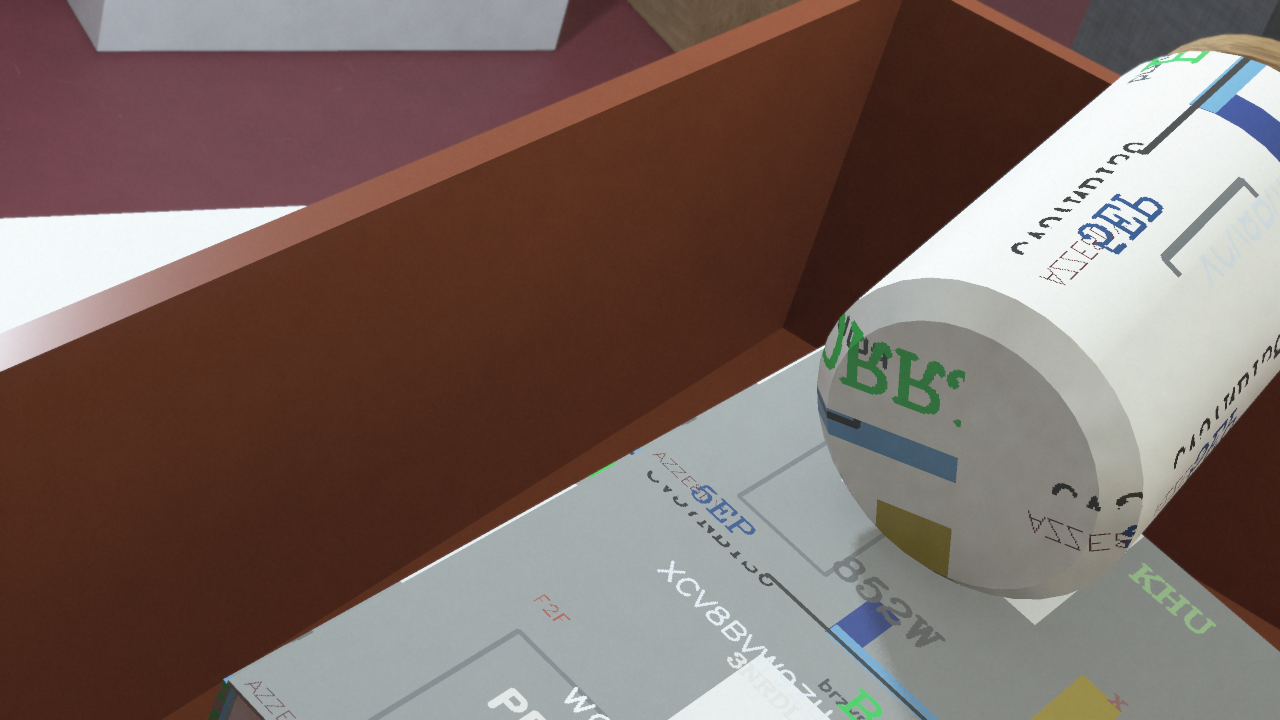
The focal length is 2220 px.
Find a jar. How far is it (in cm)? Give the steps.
Pixel: (1072, 332)
Endpoints: (993, 185), (1214, 446)
Apparent span = √((1214 − 993)² + (446 − 185)²) = 342 px
Actual span ≈ 6.8 cm
Depth = focal length × actual span ÷ apparent span = 2220 × 6.8 ÷ 342 = 44.1 cm
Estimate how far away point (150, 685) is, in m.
0.455
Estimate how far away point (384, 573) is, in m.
0.521
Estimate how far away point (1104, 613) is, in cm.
46.1
